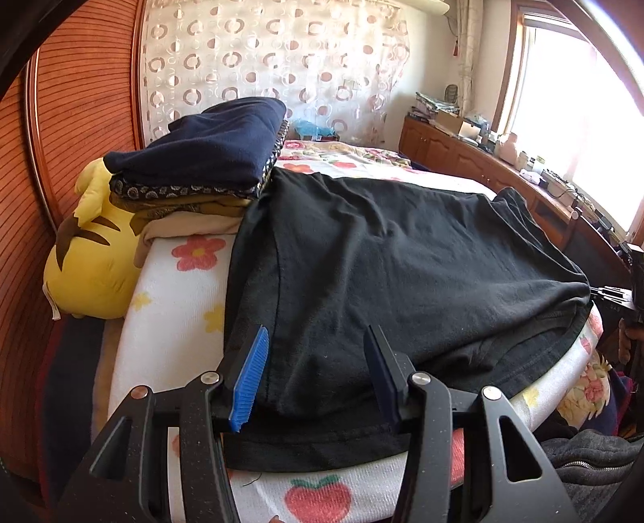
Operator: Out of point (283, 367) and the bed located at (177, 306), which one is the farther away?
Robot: The more distant is the bed located at (177, 306).
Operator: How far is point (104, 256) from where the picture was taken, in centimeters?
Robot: It's about 30.8 centimeters away.
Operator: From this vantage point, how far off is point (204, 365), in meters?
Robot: I'd estimate 0.142 meters.
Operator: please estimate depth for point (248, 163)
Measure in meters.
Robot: Roughly 0.193 meters from the viewpoint.
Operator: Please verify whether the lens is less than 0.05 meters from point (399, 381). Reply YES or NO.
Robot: NO
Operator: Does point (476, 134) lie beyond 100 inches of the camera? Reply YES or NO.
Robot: NO
